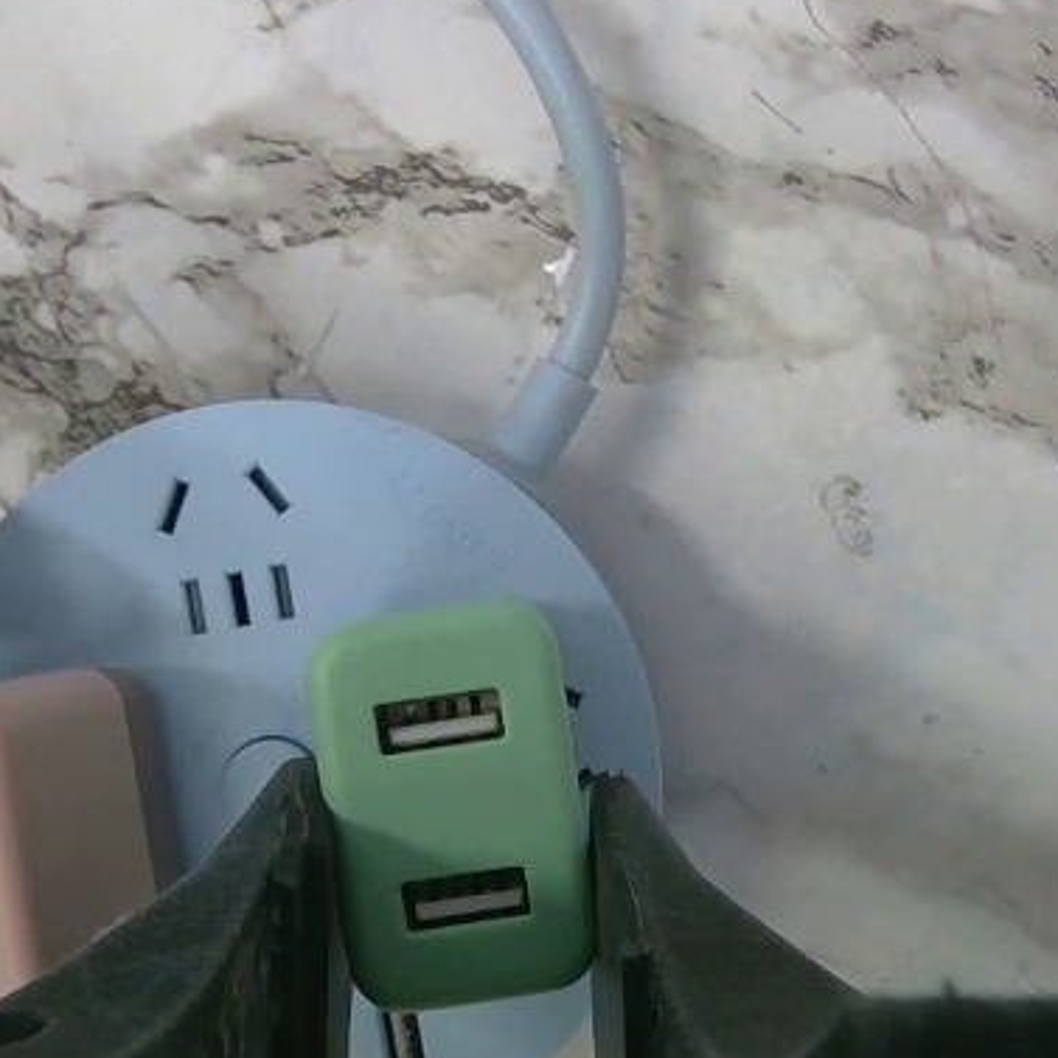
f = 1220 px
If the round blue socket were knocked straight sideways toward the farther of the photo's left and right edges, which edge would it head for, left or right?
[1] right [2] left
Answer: [1]
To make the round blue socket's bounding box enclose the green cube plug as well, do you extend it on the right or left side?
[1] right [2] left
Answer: [1]
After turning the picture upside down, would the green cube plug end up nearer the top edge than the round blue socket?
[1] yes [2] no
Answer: [1]
